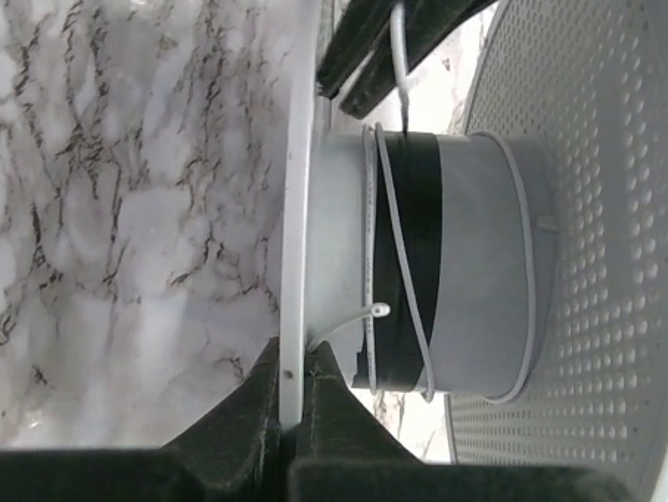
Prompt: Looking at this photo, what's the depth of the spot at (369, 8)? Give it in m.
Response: 0.100 m

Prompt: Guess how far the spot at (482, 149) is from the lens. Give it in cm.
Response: 15.7 cm

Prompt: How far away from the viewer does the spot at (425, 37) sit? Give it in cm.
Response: 10.1 cm

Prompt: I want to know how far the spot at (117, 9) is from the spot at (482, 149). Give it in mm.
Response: 144 mm

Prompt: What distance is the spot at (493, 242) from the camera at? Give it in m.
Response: 0.145 m

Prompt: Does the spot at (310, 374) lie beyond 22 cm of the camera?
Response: no

